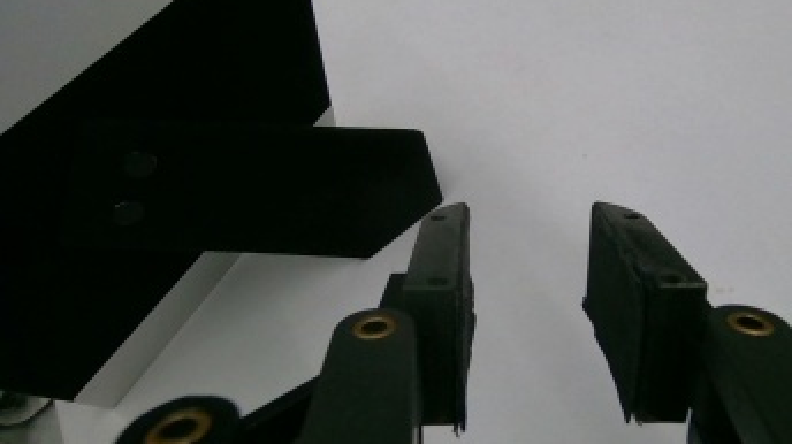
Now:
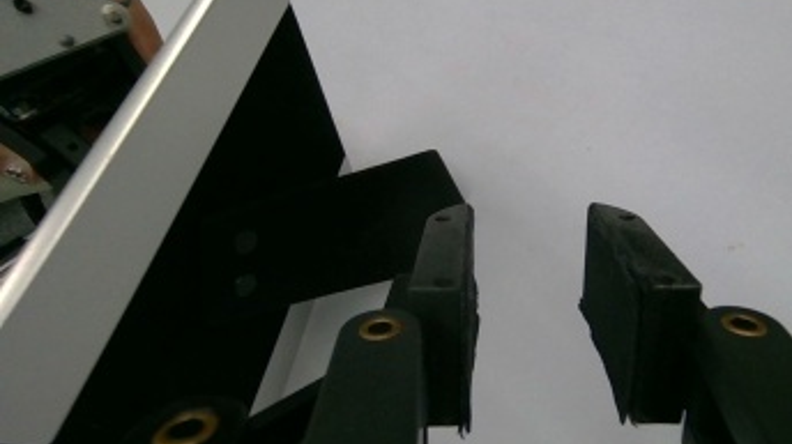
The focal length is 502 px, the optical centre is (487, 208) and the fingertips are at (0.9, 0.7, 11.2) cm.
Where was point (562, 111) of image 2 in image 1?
[563, 112]
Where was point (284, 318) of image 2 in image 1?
[191, 263]
